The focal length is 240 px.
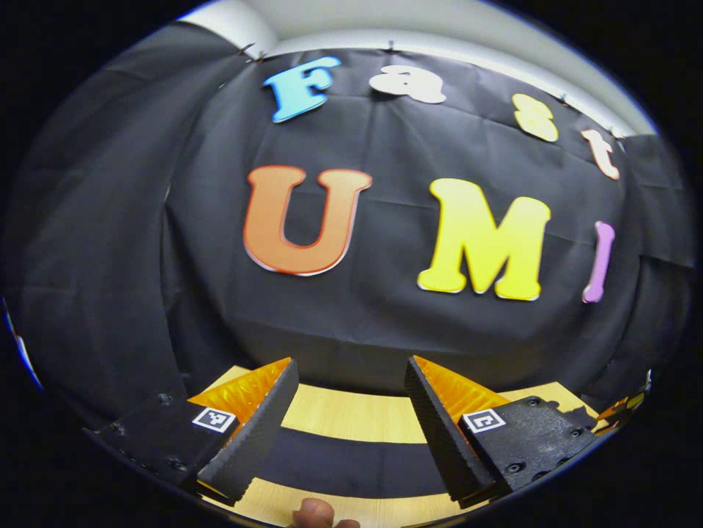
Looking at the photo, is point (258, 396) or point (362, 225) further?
point (362, 225)

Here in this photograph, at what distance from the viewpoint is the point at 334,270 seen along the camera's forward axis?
1.724 feet

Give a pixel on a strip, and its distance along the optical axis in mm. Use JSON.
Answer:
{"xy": [350, 413], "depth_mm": 445}

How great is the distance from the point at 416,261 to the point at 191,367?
2.645 feet

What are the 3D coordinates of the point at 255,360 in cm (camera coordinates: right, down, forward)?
(-27.0, 30.5, 56.9)

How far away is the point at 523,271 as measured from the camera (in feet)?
1.559

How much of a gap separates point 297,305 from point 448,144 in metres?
0.602

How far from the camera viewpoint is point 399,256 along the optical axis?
0.509m

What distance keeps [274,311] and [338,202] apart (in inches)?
13.02

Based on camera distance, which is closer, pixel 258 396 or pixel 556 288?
pixel 258 396

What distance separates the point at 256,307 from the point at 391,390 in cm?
42.3

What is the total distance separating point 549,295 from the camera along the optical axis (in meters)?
0.471

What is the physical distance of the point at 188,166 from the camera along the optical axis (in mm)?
535

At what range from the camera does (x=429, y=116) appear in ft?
1.656

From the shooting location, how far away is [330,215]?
52.5cm

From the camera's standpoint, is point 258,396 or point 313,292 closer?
point 258,396

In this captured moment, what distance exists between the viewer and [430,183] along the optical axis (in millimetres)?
502

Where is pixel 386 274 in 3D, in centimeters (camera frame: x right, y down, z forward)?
(7.7, 2.7, 51.1)

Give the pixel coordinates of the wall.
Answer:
(109, 220)
